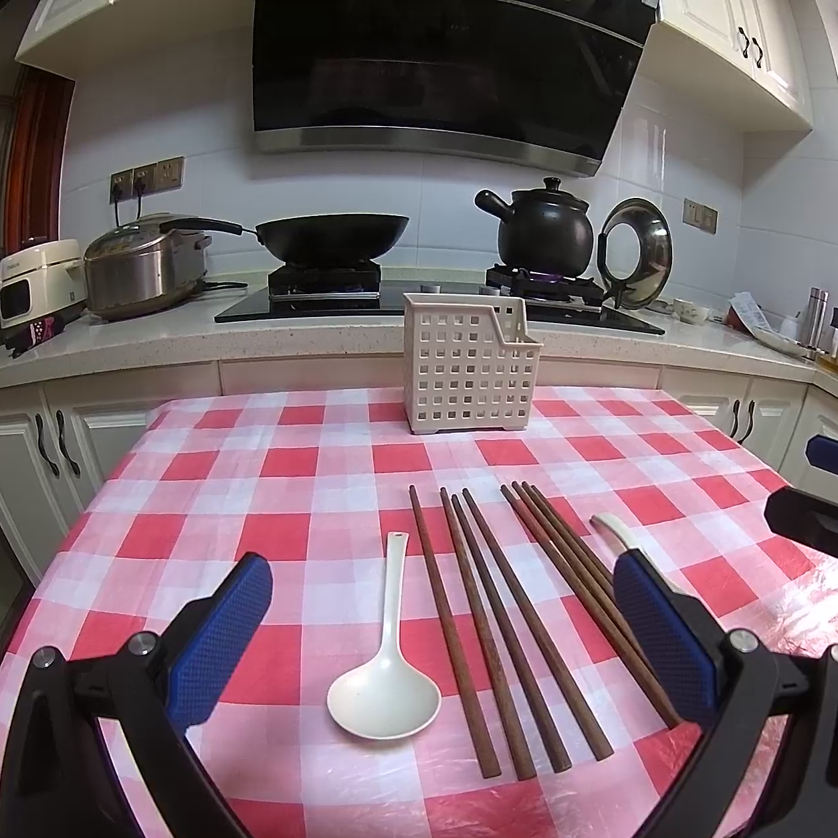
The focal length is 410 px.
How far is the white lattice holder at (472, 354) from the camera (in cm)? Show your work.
True span ~ 14.7 cm
Edge pixels: (404, 363), (538, 363)
Span in the image = 538 - 404 = 134 px
Distance from the camera = focal length * true span / span in the image = 410 * 14.7 / 134 = 45.0 cm
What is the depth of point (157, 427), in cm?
44.1
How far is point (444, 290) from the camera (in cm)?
88.3
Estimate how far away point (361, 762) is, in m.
0.152
